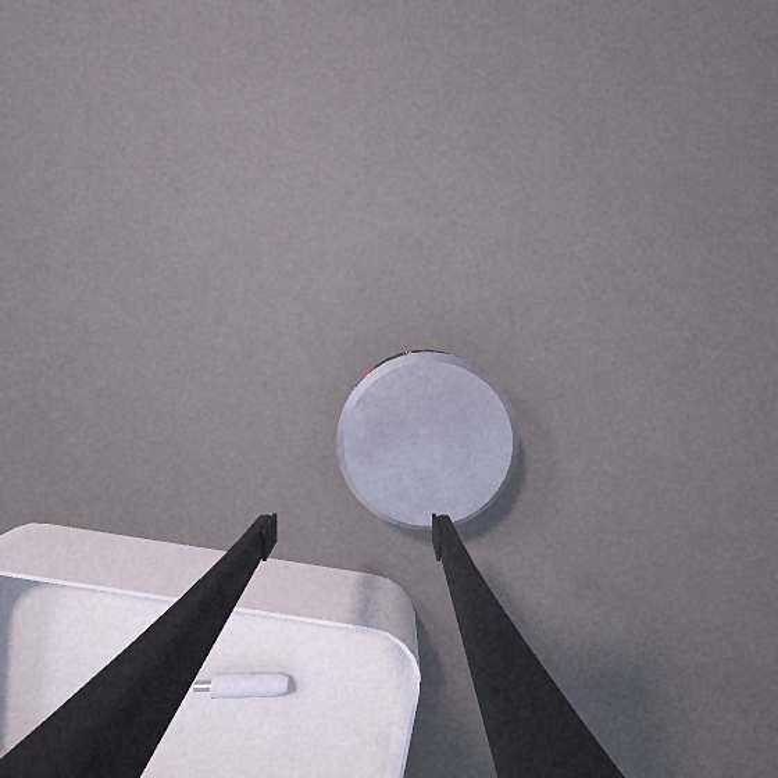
Calculate the gripper-frame translation, excluding approach, that aligns the gripper with the spot at (275, 585). I need it in cm. Count right and up as positive. -> (-4.4, -5.7)
How much do the fingers need to go left or right to get in line with the can? I need it in cm. Positive means right. -> 3.0
Aligning with the plug. Lateral correction? Vertical correction? I need it in cm. Use signs: + is right and up. -> (-6.6, -12.2)
Measure the gap from the fingertips to the tray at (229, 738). I need it in cm. -> 20.4
In the robot's wrist image, does the tool tip move up or down to aim at the can? -> up
What is the lateral distance, with direction, from the gripper tips to the spot at (489, 774)? I need it in cm. Use signs: + is right. -> 7.3
my fingertips and the spot at (463, 712), less than 27 cm apart? (yes/no) -> Yes
